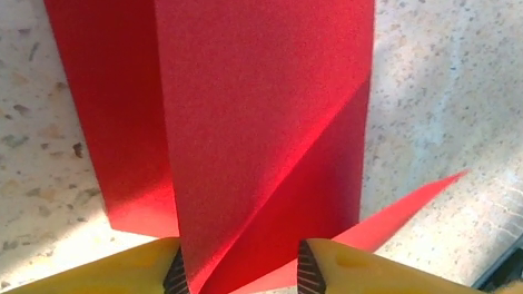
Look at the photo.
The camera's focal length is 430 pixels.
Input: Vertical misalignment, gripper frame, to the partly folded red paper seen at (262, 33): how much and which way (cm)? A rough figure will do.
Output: up: 4
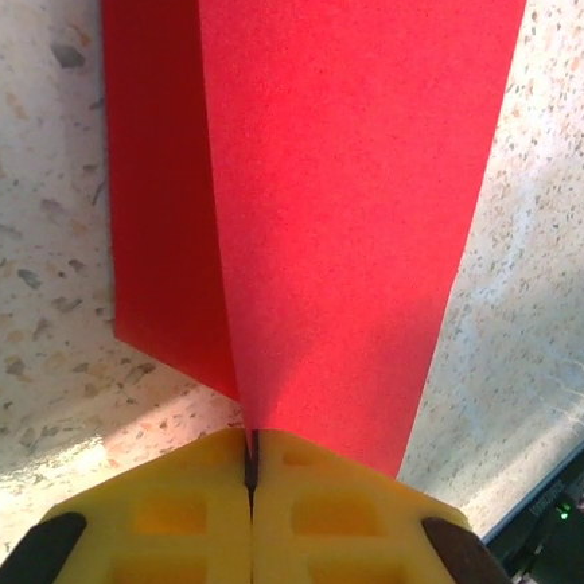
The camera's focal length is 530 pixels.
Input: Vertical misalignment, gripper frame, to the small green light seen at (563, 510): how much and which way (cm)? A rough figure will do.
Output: down: 26
